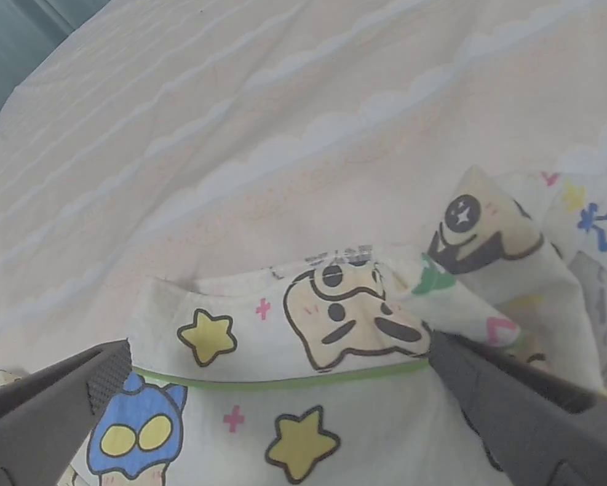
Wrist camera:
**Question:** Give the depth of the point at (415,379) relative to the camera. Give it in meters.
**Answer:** Approximately 0.100 meters.

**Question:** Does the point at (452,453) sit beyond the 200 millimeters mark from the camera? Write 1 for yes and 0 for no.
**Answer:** 0

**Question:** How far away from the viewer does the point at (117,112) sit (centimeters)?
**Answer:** Approximately 26.9 centimeters.

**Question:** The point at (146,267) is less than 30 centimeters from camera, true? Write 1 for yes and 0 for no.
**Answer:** 1

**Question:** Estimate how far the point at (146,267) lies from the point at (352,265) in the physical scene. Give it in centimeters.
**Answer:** Approximately 10.6 centimeters.

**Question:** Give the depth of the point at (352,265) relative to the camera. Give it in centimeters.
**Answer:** Approximately 12.1 centimeters.

